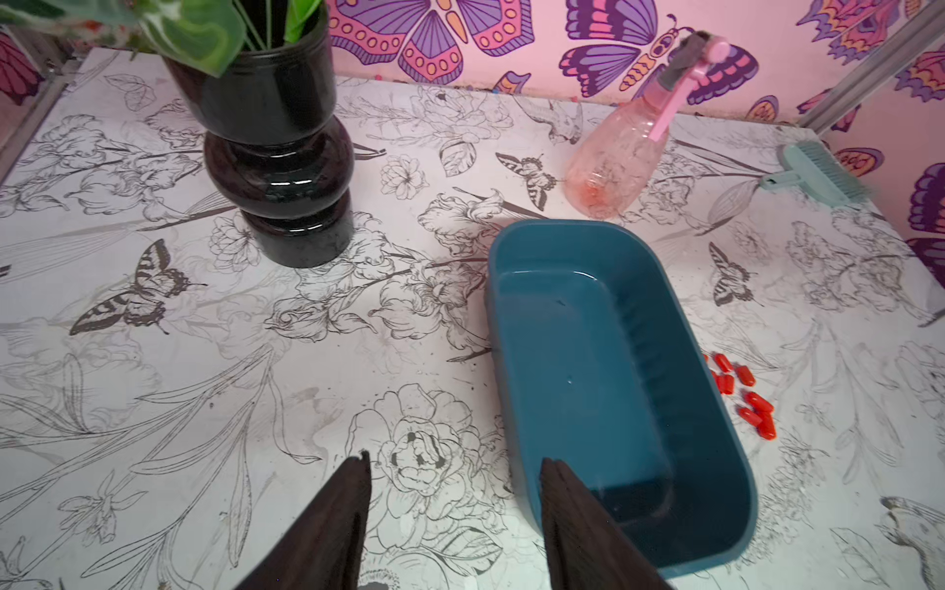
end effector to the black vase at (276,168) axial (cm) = 16.8
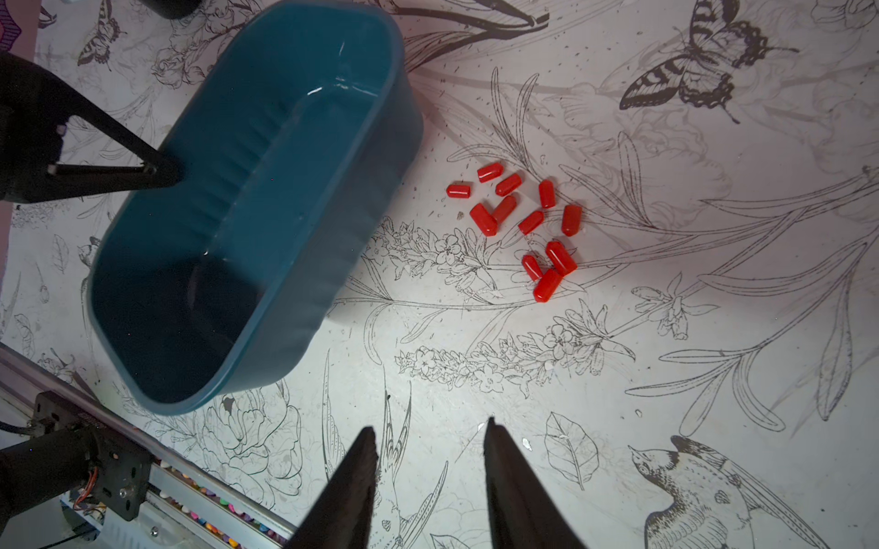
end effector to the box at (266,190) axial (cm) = 20.0
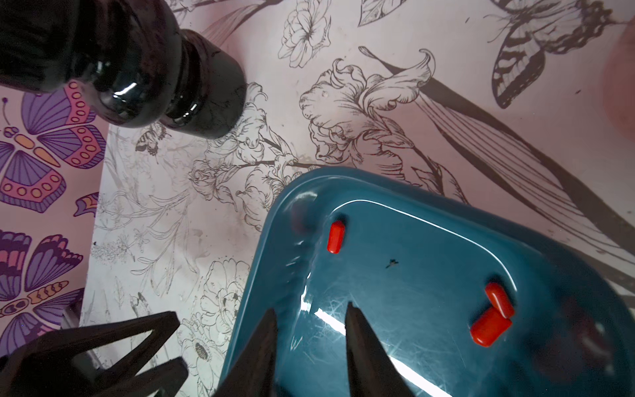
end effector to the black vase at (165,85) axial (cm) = 12.7
